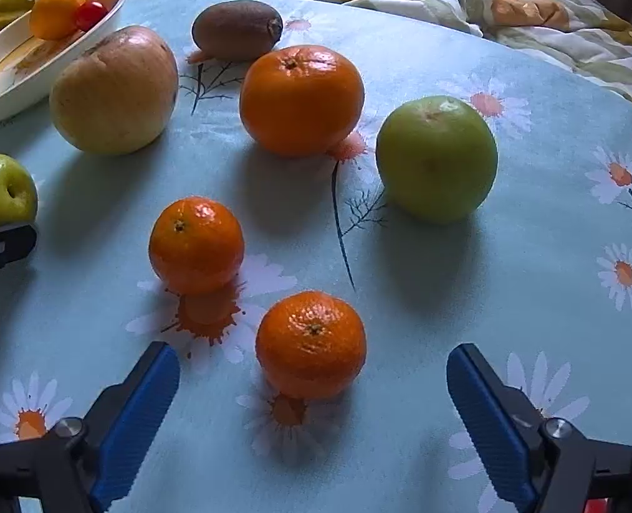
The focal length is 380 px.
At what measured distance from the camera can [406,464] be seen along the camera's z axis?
11.8cm

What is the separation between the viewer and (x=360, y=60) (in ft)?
0.735

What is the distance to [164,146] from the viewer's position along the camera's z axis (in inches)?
7.51

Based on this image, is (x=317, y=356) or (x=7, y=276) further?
(x=7, y=276)

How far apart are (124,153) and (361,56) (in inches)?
6.28

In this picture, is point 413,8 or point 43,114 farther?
point 413,8

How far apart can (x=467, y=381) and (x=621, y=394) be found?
0.102 m

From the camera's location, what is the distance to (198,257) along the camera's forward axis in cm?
12.8

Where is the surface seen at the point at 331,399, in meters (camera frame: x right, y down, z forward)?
(0.006, 0.051, 0.131)

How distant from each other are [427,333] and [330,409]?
4.7 centimetres

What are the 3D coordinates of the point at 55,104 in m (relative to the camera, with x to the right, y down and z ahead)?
(-0.127, -0.073, 0.143)

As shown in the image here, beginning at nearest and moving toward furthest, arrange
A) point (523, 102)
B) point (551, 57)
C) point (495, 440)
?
1. point (495, 440)
2. point (523, 102)
3. point (551, 57)

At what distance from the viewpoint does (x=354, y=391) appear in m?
0.132

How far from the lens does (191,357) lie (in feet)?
0.455

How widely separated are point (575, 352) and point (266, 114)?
0.169 meters

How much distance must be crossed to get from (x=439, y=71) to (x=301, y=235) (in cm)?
15.0

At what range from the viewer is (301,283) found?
153 mm

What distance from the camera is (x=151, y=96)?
0.521ft

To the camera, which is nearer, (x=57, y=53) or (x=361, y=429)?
(x=361, y=429)

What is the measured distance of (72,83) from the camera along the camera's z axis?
0.449 ft

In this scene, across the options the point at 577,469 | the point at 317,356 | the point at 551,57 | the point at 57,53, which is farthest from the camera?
the point at 551,57

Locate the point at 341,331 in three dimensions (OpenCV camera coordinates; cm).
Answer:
(0.8, 2.3, 11.4)

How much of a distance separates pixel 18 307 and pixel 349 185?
176 mm
